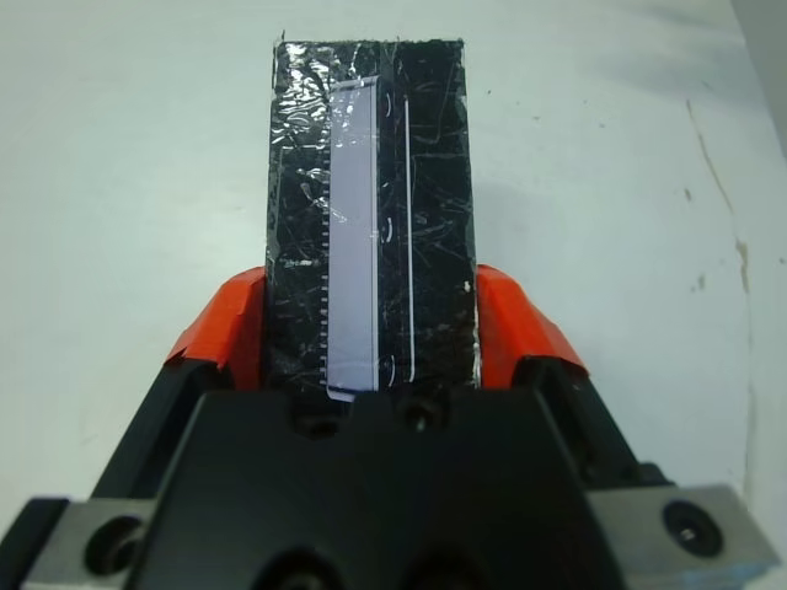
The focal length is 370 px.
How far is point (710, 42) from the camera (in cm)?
24.5
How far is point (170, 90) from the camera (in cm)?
20.3
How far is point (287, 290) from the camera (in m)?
0.11
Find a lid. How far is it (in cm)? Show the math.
Location: (369, 209)
Edge pixels: (268, 220), (471, 220)
Size in pixels = 471 − 268 = 203 px
True size ≈ 6.0 cm
Distance from the camera = focal length × true size ÷ size in pixels = 370 × 6.0 ÷ 203 = 10.9 cm
